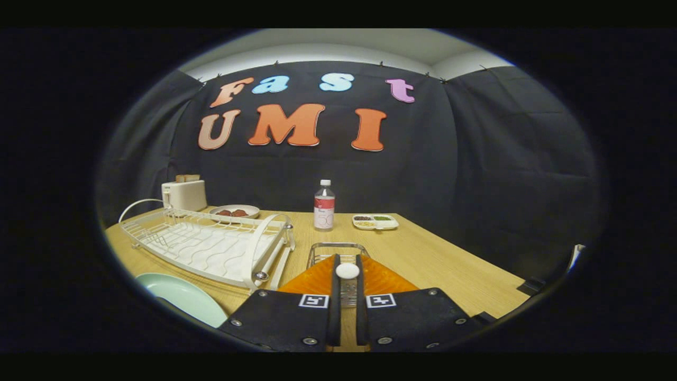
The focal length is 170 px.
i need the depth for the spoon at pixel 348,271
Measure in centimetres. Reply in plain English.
The depth is 10.5 cm.
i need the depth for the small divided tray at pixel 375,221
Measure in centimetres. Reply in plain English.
The depth is 62.6 cm.
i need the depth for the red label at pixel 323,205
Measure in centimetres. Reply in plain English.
The depth is 51.3 cm.
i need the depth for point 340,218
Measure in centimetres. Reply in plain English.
The depth is 68.7 cm.
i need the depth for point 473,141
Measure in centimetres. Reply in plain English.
The depth is 65.8 cm.
